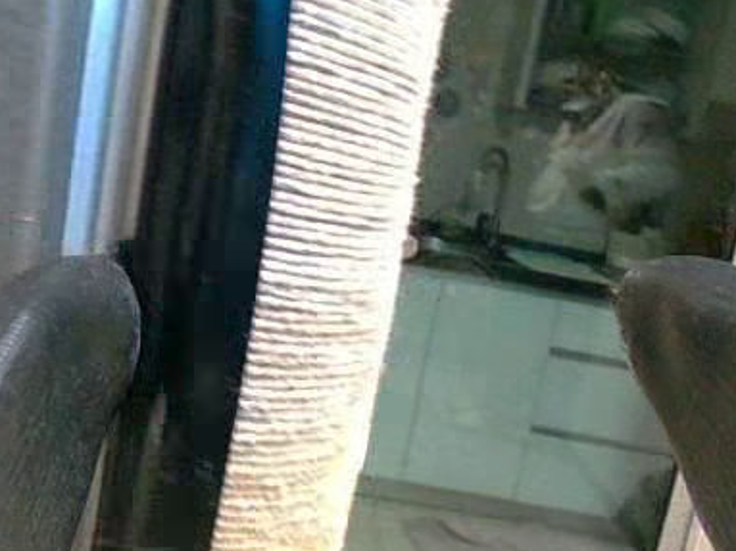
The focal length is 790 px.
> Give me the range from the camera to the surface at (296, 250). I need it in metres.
about 0.096m
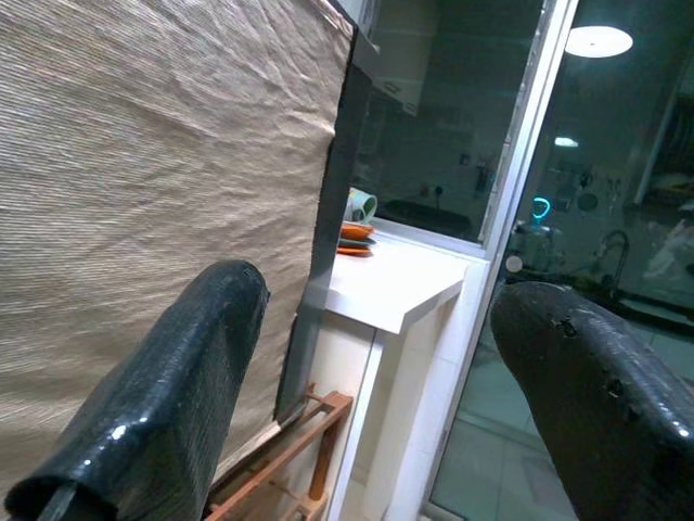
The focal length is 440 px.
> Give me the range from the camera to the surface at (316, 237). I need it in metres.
about 0.471m
